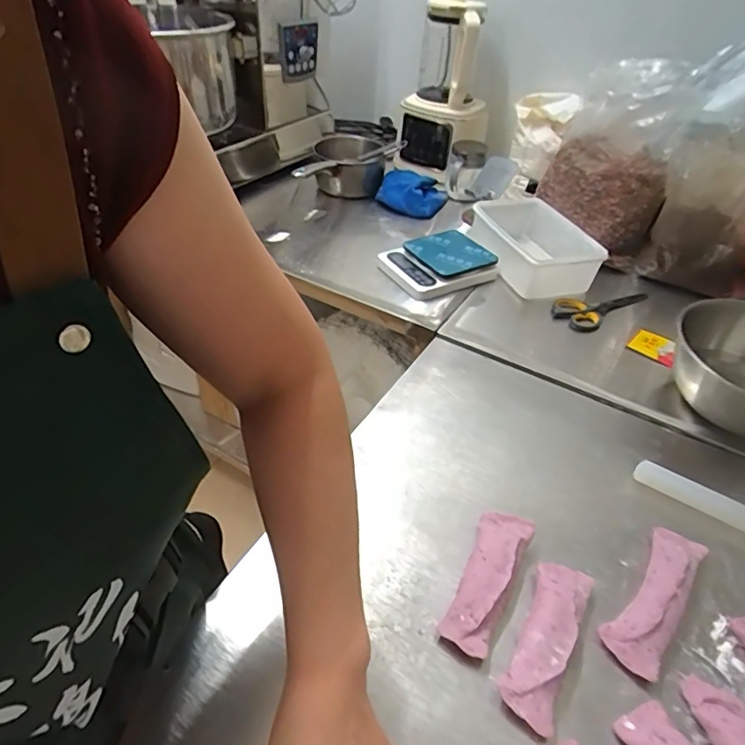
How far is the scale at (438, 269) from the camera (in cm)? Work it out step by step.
Opposite edges: (392, 280), (490, 251)
Actual size ≈ 17.9 cm
Apparent size = √((490 − 392)² + (280 − 251)²) = 102 px
Focal length ≈ 510 px
Depth = focal length × actual size ÷ apparent size = 510 × 17.9 ÷ 102 = 89.5 cm
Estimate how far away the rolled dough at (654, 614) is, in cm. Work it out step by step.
Opposite edges: (678, 533), (624, 667)
Actual size ≈ 13.3 cm
Apparent size = √((678 − 624)² + (667 − 533)²) = 144 px
Depth = focal length × actual size ÷ apparent size = 510 × 13.3 ÷ 144 = 47.1 cm
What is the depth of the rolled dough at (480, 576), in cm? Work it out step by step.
Opposite edges: (514, 515), (462, 651)
Actual size ≈ 13.4 cm
Apparent size = √((514 − 462)² + (651 − 515)²) = 146 px
Depth = focal length × actual size ÷ apparent size = 510 × 13.4 ÷ 146 = 46.8 cm
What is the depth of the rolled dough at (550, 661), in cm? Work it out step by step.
Opposite edges: (569, 567), (528, 725)
Actual size ≈ 14.0 cm
Apparent size = √((569 − 528)² + (725 − 567)²) = 163 px
Depth = focal length × actual size ÷ apparent size = 510 × 14.0 ÷ 163 = 43.8 cm
